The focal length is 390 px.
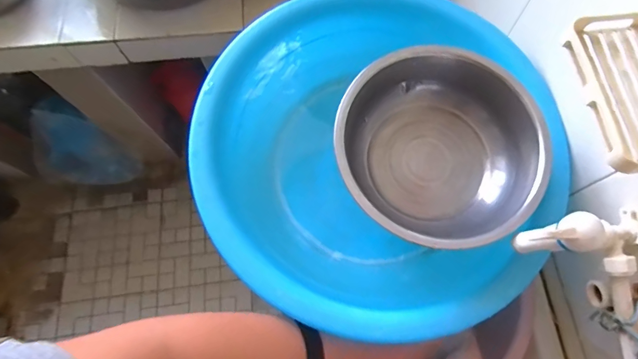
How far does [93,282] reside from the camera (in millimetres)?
1329

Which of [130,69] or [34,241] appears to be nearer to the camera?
[130,69]

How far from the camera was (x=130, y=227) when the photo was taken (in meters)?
1.452

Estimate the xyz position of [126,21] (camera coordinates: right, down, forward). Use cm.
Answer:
(-37.5, -31.3, 79.2)

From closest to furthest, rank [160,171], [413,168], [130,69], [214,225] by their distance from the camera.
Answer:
[214,225] < [413,168] < [130,69] < [160,171]

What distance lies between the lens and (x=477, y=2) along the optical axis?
634 mm

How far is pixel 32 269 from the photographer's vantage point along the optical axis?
1316 millimetres

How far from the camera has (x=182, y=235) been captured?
144.2 centimetres

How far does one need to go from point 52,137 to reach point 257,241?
1.079 m

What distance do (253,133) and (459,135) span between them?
261 mm

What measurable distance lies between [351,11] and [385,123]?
16.8 centimetres

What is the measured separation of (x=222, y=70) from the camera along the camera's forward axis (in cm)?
46.9

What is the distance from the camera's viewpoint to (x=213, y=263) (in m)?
1.334

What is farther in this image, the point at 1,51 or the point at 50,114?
the point at 50,114

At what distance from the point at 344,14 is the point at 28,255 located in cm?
145.4

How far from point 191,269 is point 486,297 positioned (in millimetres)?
1111

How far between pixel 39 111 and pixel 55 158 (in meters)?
0.239

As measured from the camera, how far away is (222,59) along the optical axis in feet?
1.542

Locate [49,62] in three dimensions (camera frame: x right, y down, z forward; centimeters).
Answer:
(-55.5, -24.6, 85.4)

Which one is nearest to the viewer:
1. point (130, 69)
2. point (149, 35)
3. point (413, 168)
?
point (413, 168)

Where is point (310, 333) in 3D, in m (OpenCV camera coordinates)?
(-0.006, 0.153, 0.401)

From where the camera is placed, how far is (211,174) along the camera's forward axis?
0.454 meters

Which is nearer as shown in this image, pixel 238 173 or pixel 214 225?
pixel 214 225
